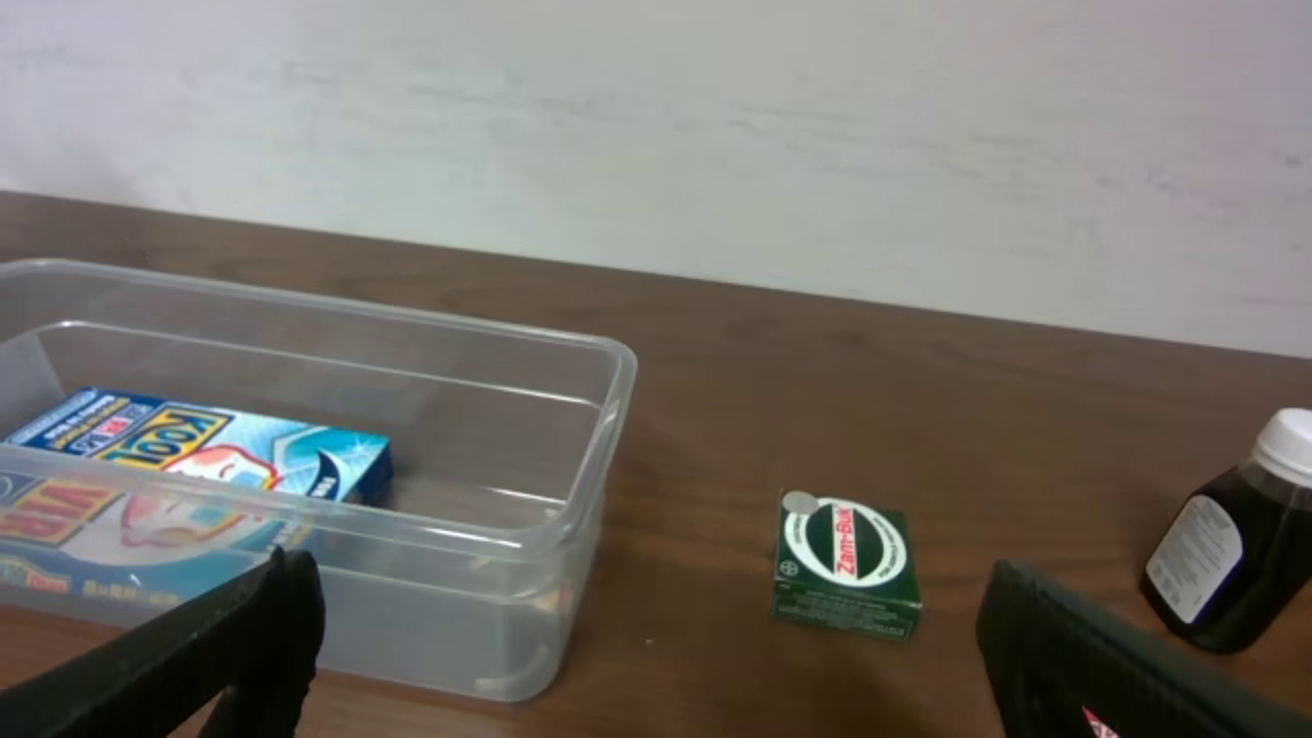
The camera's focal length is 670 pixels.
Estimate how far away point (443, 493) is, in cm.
34.9
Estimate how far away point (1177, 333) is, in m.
0.574
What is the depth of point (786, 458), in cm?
40.2
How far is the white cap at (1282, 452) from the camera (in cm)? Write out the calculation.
True size: about 2.7 cm
Edge pixels: (1282, 411), (1282, 476)
Apparent size = 476 - 411 = 65 px
Distance = focal length * true size / apparent size = 670 * 2.7 / 65 = 27.8 cm
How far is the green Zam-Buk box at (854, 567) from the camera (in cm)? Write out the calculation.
True size: about 6.0 cm
Edge pixels: (778, 553), (915, 578)
Apparent size = sqrt((915 - 778)^2 + (578 - 553)^2) = 139 px
Distance = focal length * true size / apparent size = 670 * 6.0 / 139 = 28.9 cm
